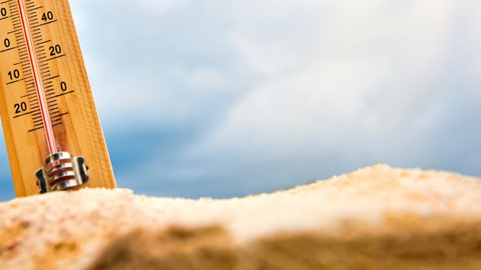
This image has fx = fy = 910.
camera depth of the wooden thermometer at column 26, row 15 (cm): 41.4
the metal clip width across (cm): 2.1
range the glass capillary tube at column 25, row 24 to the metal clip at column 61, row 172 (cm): 7.1
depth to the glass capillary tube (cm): 41.0
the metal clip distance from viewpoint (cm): 38.1
